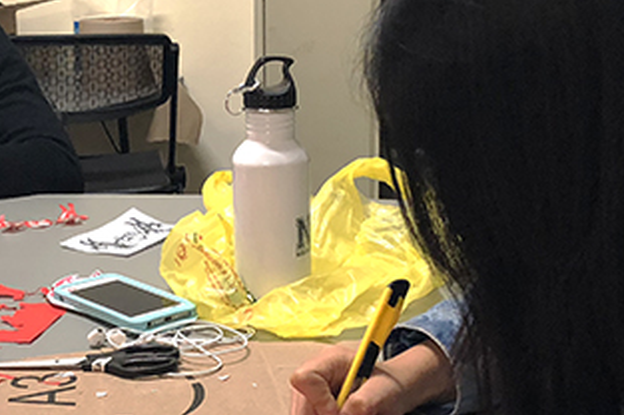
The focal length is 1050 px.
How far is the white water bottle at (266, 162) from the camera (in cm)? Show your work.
Opposite edges: (268, 55), (274, 289)
True size parallel to the image plane: about 22.8 cm
Apparent size = sqrt((274 - 268)^2 + (289 - 55)^2) = 234 px
Depth = focal length * true size / apparent size = 1050 * 22.8 / 234 = 102.3 cm
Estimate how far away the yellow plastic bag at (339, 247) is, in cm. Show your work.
Opposite edges: (159, 271), (417, 247)
True size parallel to the image plane: about 27.1 cm
Apparent size = sqrt((417 - 159)^2 + (271 - 247)^2) = 259 px
Depth = focal length * true size / apparent size = 1050 * 27.1 / 259 = 109.9 cm
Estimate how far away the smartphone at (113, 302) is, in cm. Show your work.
Opposite edges: (60, 281), (181, 321)
True size parallel to the image plane: about 12.8 cm
Apparent size = sqrt((181 - 60)^2 + (321 - 281)^2) = 127 px
Depth = focal length * true size / apparent size = 1050 * 12.8 / 127 = 105.8 cm
